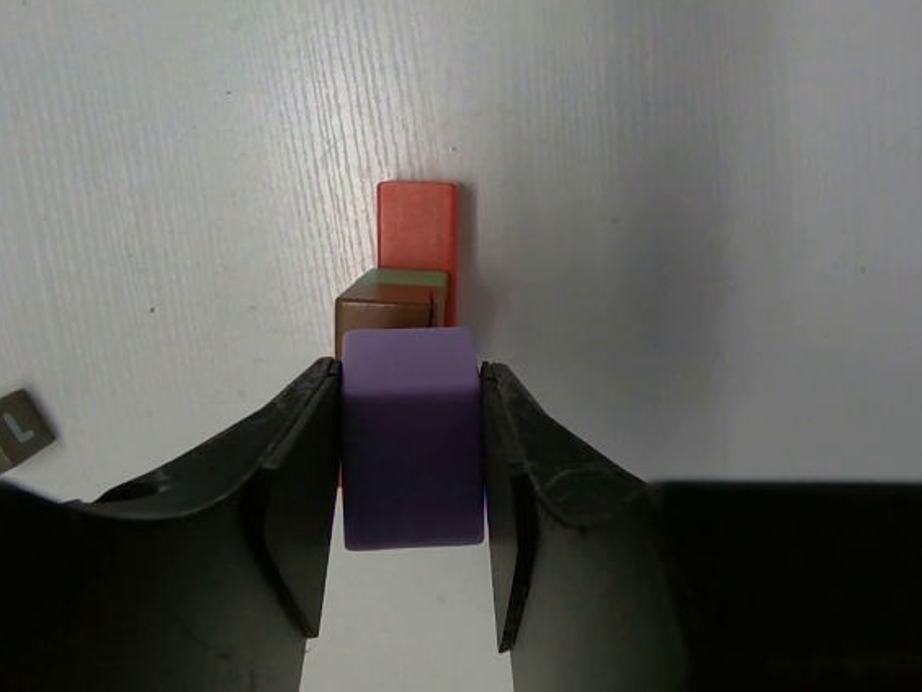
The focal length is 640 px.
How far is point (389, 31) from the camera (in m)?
0.252
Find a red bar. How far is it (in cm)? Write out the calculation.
Position in the image: (414, 210)
Edges: (378, 251), (456, 253)
Size in pixels = sqrt((456 - 378)^2 + (253 - 251)^2) = 78 px
Actual size: about 2.9 cm
Depth = focal length * actual size / size in pixels = 640 * 2.9 / 78 = 23.8 cm
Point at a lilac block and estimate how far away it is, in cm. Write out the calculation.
Position in the image: (411, 398)
Edges: (409, 330), (414, 547)
Size in pixels = sqrt((414 - 409)^2 + (547 - 330)^2) = 217 px
Actual size: about 4.8 cm
Depth = focal length * actual size / size in pixels = 640 * 4.8 / 217 = 14.2 cm
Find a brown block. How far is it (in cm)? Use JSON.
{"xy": [371, 306], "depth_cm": 18.4}
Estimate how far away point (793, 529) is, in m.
0.033
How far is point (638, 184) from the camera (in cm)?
25.8
